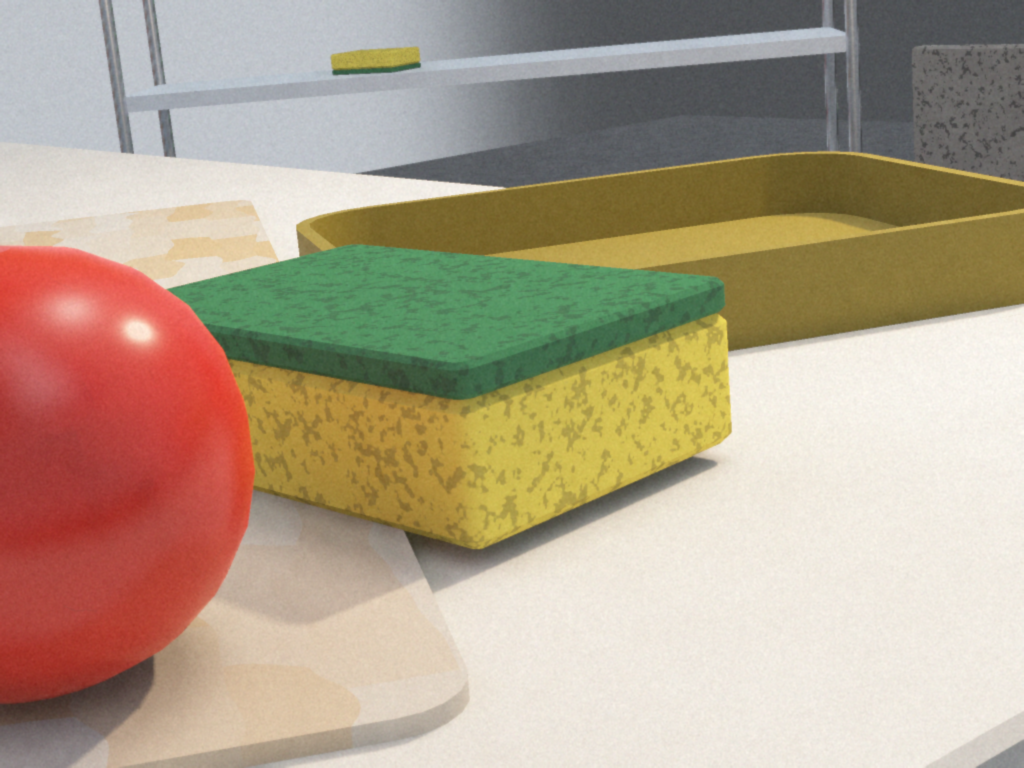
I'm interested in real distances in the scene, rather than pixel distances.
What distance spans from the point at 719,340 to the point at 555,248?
221 millimetres

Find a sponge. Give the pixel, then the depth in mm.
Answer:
(466, 382), 248 mm

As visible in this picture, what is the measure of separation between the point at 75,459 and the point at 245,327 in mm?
98

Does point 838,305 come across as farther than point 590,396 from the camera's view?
Yes

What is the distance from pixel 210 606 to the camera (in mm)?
243

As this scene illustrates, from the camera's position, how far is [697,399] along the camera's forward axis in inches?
11.37

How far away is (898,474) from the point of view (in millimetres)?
283

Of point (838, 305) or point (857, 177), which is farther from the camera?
point (857, 177)

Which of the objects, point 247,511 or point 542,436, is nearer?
point 247,511

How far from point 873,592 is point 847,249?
0.160 metres

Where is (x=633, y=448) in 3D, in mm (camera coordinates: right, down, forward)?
(21, 11, 278)

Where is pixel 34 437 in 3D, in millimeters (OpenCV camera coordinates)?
(-55, 6, 188)

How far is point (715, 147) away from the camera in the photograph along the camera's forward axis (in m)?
5.558

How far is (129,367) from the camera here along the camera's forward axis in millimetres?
197

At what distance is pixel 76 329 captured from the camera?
19.6cm

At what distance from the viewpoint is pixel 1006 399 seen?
32.0 cm

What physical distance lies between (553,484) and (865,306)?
0.146m

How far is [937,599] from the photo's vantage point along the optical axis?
0.229 metres
